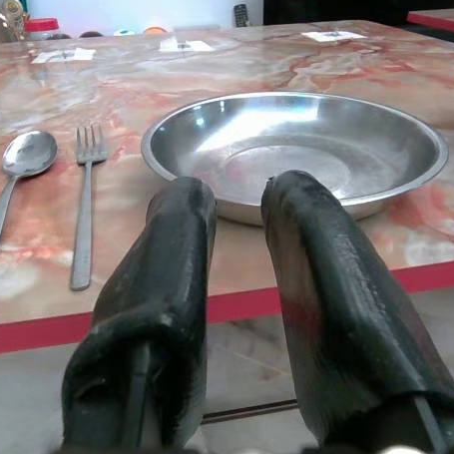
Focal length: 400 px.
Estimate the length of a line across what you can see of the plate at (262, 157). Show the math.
Real span ≈ 18.8 cm
Edge pixels: (148, 166), (446, 145)
Span in pixels = sqrt((446 - 148)^2 + (166 - 145)^2) = 299 px
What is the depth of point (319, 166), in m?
0.280
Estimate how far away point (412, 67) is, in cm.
54.5
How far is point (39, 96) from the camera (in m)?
0.474
